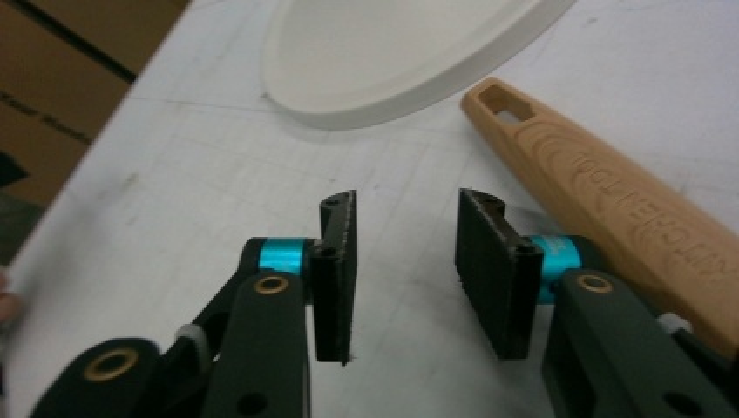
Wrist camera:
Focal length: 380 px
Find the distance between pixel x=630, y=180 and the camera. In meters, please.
0.082 m.

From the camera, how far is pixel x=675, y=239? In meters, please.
0.073 m.

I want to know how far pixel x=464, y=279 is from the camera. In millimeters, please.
107 mm.

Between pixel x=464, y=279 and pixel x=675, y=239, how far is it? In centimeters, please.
4.9 cm.

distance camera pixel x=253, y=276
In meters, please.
0.078 m.

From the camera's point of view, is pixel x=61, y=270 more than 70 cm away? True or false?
False.

